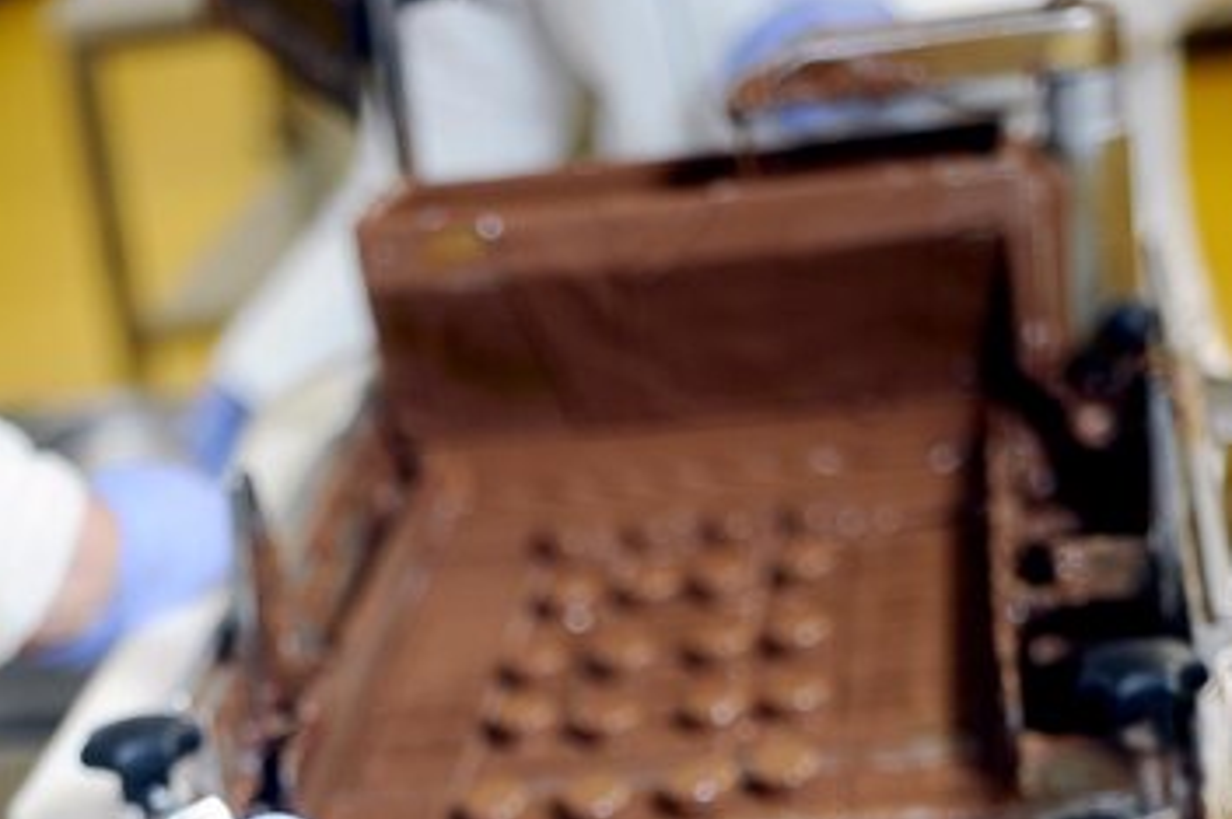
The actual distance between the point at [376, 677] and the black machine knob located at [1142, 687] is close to thirty-five centimetres.
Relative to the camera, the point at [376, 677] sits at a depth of one hundred fifty-eight centimetres.
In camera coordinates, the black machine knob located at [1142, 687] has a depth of one hundred thirty-four centimetres.
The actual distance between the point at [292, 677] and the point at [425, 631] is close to nine centimetres.
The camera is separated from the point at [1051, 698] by one hundred forty-seven centimetres.
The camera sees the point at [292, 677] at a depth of one hundred fifty-four centimetres.
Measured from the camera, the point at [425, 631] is one hundred sixty-one centimetres away.
